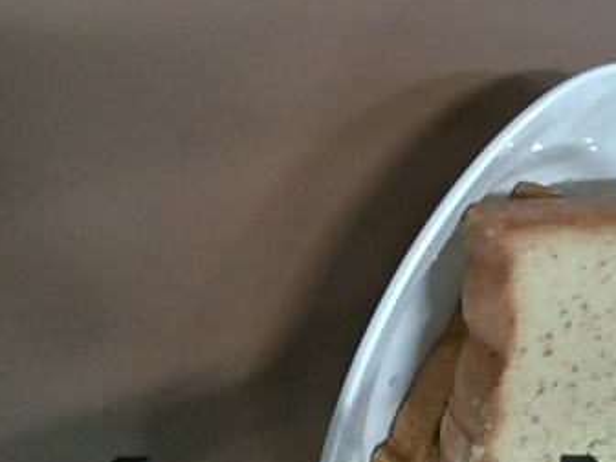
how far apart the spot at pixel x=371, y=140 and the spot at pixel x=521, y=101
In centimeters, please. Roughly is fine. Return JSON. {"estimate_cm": 7}
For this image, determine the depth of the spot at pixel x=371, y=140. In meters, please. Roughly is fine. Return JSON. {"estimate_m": 0.19}
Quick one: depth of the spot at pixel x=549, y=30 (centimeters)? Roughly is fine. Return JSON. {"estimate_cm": 23}
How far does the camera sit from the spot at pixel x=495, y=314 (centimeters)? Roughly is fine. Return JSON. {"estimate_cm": 18}
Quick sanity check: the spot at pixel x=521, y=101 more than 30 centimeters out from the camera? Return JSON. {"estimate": false}
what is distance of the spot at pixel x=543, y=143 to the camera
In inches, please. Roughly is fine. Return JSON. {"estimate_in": 8}
